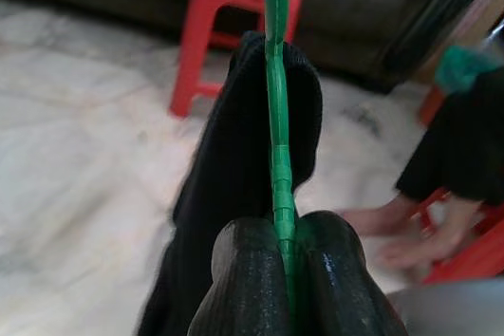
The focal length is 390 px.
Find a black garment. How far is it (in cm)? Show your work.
Pixel: (490, 129)
Opposite edges: (476, 82), (476, 199)
Size in the image = 199 - 82 = 117 px
Actual size ≈ 26.7 cm
Depth = focal length · actual size / size in the image = 390 · 26.7 / 117 = 89.0 cm
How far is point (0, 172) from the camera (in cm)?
94.6
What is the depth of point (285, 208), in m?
0.097
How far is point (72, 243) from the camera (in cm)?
89.0
